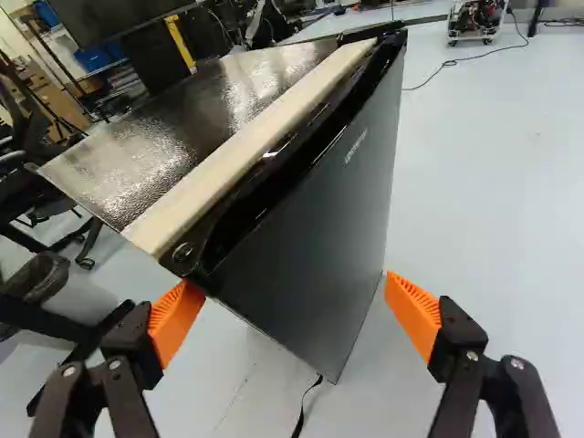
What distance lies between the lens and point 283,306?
9.76 inches

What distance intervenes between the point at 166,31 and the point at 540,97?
13.327ft

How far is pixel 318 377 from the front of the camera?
2.439ft

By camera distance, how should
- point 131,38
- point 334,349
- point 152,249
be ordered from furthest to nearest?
point 131,38
point 334,349
point 152,249

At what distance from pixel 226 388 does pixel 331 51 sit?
1010mm

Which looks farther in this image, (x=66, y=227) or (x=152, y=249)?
(x=66, y=227)

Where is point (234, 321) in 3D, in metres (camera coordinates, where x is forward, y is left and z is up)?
(0.930, 0.283, -0.398)

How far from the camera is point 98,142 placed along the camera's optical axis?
32.4 cm

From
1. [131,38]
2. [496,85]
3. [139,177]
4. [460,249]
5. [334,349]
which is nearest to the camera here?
[139,177]

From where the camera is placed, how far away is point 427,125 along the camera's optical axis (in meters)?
1.548

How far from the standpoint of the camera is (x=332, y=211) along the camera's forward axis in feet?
0.918

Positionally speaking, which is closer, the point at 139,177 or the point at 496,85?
the point at 139,177

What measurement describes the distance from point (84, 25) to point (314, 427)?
4053 millimetres

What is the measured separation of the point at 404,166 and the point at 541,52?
2.125 meters

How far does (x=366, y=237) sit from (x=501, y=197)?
40.75 inches

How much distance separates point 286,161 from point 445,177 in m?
1.290

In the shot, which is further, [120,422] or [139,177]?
[139,177]

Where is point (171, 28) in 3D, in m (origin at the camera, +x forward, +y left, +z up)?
(3.075, 1.893, 2.907)

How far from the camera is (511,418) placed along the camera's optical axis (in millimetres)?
88

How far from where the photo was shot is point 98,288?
1054 mm

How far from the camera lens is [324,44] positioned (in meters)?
0.379

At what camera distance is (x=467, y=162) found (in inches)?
48.35

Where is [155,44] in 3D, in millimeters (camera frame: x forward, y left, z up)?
(2825, 1943, 2459)
